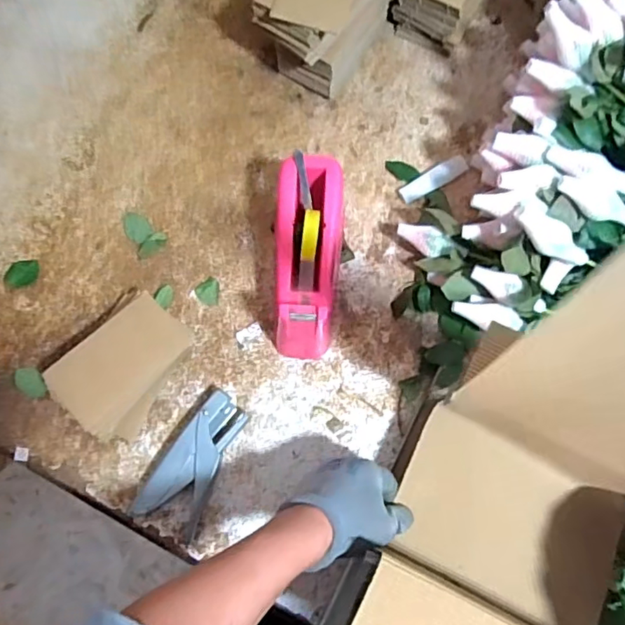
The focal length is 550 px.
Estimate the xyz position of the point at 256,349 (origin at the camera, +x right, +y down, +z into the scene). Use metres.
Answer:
(-0.065, 0.043, 0.635)

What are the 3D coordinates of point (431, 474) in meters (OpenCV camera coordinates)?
(0.117, 0.160, 0.549)

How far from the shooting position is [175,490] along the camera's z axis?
1.878 feet

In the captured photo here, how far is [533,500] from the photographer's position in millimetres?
538

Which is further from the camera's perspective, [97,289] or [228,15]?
[228,15]

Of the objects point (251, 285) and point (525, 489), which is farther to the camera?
point (251, 285)

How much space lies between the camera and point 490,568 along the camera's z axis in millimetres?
530

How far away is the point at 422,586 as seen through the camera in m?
0.414

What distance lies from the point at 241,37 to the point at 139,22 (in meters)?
0.141

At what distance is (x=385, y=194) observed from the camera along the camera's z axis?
0.694 m

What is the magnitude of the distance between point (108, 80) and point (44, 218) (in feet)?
0.669

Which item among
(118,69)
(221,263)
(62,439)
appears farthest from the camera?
(118,69)

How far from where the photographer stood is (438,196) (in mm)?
691

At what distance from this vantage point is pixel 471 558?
0.533 meters

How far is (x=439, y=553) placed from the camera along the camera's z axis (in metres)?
0.533

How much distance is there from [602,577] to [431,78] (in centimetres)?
61.3

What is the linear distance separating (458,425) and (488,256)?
0.192 m

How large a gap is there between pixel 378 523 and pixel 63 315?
1.379ft

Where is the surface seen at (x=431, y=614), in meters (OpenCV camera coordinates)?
(0.089, 0.226, 0.414)

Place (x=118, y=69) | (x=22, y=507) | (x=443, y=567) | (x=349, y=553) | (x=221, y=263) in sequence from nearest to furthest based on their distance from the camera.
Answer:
(x=349, y=553) → (x=443, y=567) → (x=221, y=263) → (x=118, y=69) → (x=22, y=507)

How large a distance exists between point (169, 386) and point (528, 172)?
0.443 metres

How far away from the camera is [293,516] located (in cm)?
44.6
